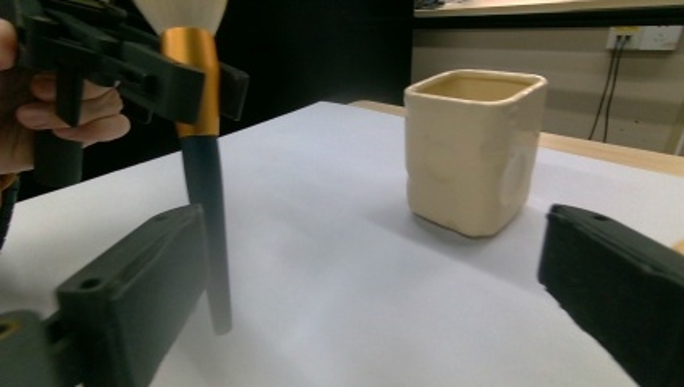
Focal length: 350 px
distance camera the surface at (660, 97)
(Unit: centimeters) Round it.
111
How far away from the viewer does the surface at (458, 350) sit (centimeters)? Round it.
19
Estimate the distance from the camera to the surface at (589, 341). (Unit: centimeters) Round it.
19
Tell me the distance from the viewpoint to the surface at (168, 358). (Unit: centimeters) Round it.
21
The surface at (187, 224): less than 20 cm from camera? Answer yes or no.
Yes
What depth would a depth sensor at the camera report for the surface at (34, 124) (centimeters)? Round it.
19
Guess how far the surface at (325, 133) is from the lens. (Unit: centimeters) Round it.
51
